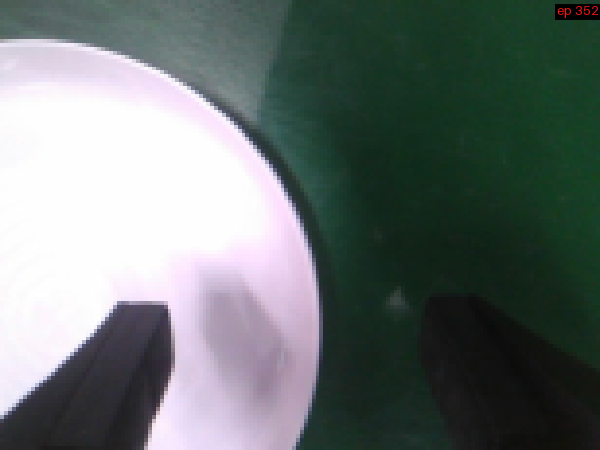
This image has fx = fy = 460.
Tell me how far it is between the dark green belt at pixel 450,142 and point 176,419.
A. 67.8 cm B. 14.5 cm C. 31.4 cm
B
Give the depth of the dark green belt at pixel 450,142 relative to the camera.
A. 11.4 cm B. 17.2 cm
B
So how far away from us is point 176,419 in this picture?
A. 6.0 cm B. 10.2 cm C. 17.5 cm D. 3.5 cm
C
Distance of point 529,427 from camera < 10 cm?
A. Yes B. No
A
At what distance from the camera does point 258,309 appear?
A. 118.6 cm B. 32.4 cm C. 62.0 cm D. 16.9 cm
D
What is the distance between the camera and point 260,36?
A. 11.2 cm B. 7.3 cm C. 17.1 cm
C
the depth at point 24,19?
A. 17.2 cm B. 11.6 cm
A
